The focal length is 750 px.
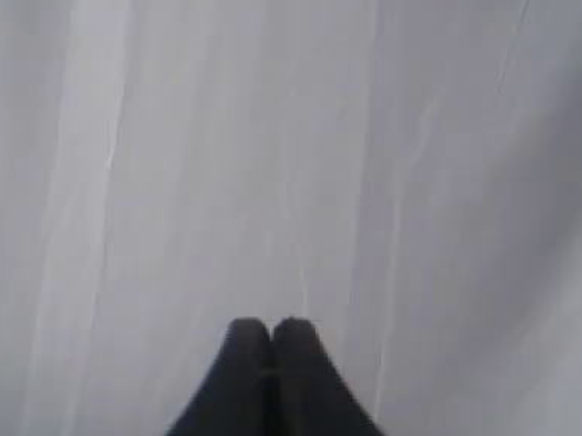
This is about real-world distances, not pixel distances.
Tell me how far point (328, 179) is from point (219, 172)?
111mm

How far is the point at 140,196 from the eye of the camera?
2.525ft

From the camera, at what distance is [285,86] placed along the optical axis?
0.75 m

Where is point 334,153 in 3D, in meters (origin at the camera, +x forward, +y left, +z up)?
(0.758, -0.044, 0.065)

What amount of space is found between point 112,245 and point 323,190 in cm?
22.6

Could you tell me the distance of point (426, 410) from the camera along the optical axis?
2.544ft

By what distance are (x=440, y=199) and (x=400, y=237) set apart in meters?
0.06

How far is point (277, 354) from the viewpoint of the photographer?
0.338 feet

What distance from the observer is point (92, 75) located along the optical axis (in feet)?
2.48

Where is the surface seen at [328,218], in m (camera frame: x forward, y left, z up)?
(0.765, -0.038, 0.000)

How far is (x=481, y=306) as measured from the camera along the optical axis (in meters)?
0.77

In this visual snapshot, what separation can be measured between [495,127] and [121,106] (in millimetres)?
374

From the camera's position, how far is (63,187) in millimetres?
773

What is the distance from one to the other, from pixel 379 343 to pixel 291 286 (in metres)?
0.10

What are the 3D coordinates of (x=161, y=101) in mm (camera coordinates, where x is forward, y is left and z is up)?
(757, 132, 119)

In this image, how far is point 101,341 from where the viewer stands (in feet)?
2.58

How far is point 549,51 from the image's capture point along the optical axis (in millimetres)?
731

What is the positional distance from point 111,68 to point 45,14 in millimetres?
84
